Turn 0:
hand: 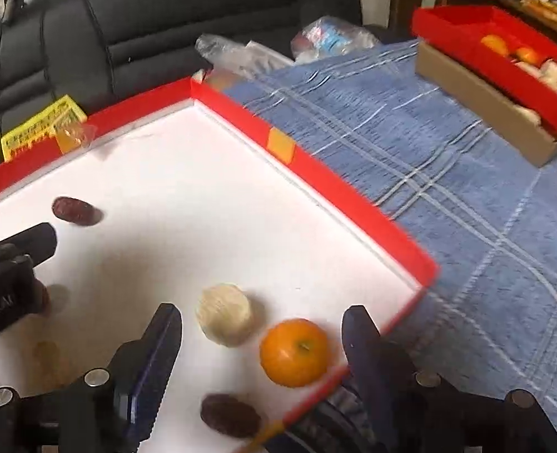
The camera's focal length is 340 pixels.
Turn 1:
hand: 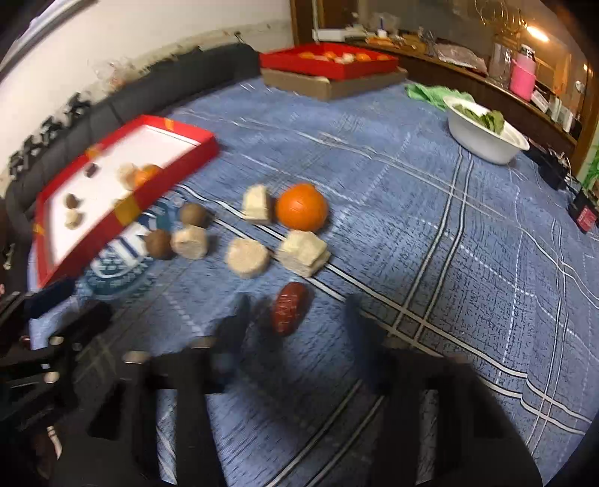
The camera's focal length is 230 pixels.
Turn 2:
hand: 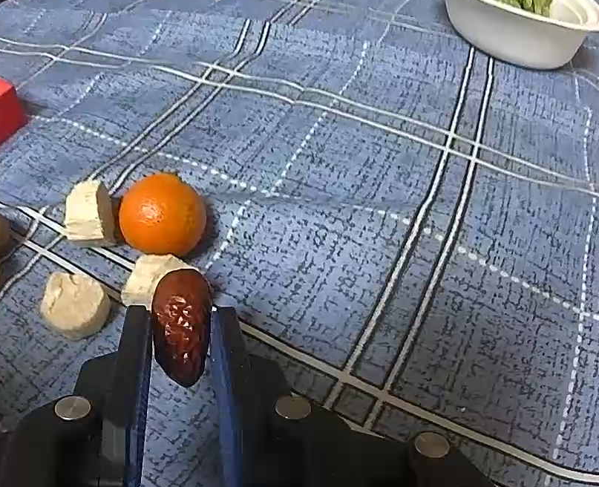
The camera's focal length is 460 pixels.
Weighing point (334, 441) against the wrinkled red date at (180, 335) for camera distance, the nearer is point (334, 441).
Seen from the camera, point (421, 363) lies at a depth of 15.9 cm.
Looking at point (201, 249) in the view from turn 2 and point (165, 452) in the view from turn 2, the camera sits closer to point (165, 452) in the view from turn 2.
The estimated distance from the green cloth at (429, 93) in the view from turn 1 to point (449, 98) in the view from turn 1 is 14.4 cm.
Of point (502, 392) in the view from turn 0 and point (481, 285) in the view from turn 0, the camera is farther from point (481, 285) in the view from turn 0.
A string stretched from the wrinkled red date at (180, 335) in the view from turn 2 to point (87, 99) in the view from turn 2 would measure 21.7 cm.
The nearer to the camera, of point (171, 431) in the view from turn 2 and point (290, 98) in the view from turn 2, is point (171, 431) in the view from turn 2.
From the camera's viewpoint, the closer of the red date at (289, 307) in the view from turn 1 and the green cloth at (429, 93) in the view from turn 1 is the red date.
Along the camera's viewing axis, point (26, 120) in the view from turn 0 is 78.9 cm out.
